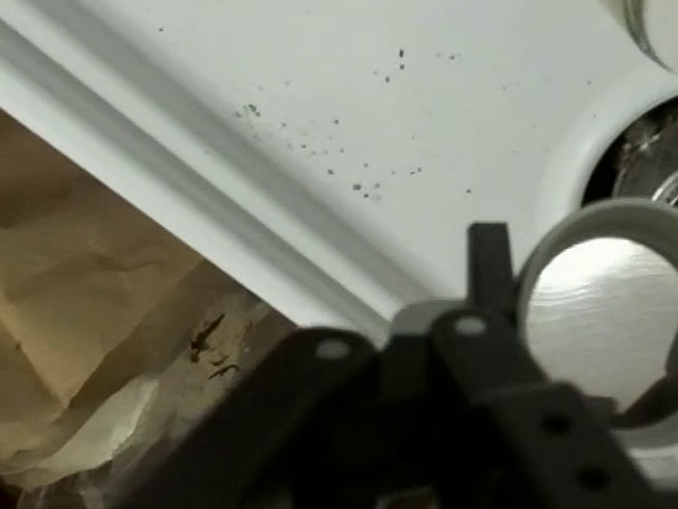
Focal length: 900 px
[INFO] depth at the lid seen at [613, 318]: 163 mm
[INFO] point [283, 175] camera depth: 319 mm
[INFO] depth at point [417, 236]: 338 mm
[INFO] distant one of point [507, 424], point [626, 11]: point [626, 11]
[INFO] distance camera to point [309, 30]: 291 mm
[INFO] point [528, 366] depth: 113 mm
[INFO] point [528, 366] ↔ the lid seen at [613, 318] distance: 57 mm
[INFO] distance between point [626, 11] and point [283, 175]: 144 mm
